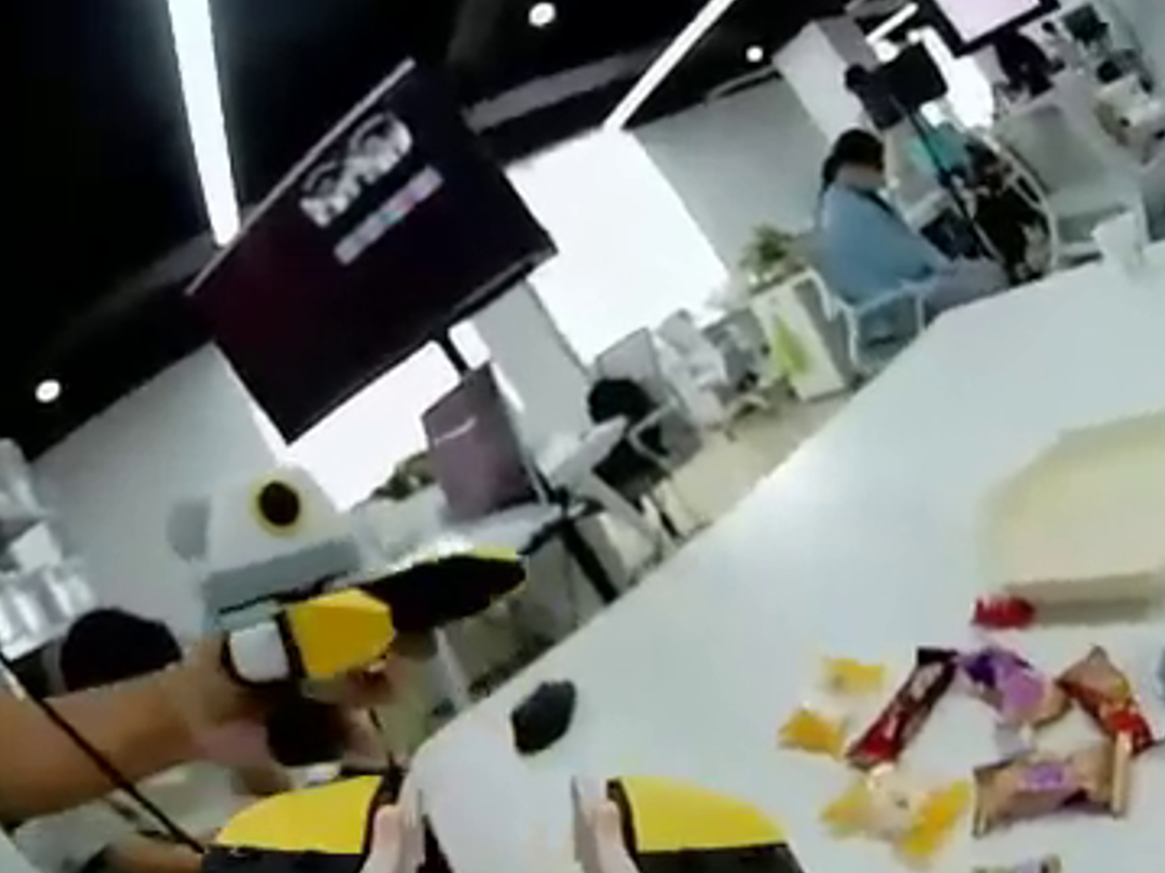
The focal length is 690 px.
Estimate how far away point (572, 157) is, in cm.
546.3
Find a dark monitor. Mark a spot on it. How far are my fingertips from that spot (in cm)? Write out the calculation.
Where the fingertips would meet: at (559, 742), depth ≈ 12.8 cm
Dark monitor: at (472, 436), depth ≈ 111.6 cm
Ahead = object depth − fingertip depth = 111.6 − 12.8 = 98.8 cm
Right of the fingertips ≈ -6.1 cm
Down from the fingertips ≈ -9.7 cm
Straight-line distance = √(ahead² + right² + down²) = √(98.8² + (-6.1)² + (-9.7)²) = 99.5 cm
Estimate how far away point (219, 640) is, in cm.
29.4
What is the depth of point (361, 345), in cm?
105.3
